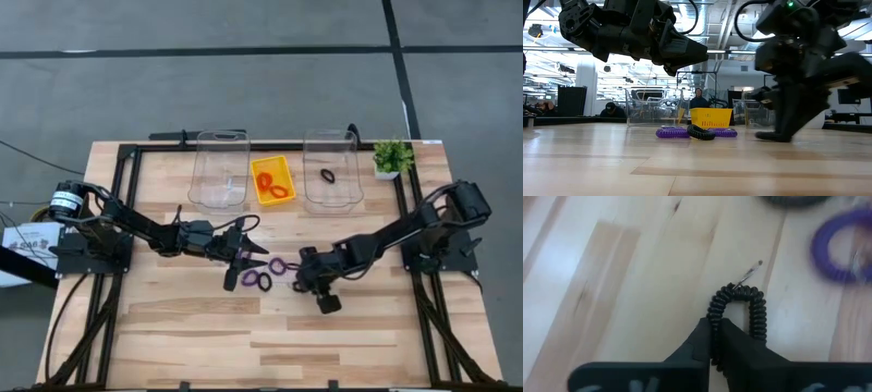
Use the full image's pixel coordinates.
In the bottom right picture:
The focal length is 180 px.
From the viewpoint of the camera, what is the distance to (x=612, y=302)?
117mm

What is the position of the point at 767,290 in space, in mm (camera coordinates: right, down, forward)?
(43, -3, 109)

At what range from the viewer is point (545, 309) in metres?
0.121

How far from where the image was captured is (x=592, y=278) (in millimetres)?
121

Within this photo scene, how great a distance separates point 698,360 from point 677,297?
0.195 feet

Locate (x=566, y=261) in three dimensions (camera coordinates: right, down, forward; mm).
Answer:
(-94, -25, 125)

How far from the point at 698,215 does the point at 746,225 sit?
0.033 meters

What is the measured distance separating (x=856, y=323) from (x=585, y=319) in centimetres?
16.7

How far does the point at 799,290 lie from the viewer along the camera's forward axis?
0.351 feet

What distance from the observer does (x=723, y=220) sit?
0.119 m

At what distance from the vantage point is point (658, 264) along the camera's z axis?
0.118 metres

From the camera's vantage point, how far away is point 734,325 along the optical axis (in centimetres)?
9.5

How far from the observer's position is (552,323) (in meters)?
0.119

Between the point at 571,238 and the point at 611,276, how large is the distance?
45mm

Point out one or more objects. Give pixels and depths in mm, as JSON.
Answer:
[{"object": "black spring keychain", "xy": [738, 307], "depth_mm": 109}]
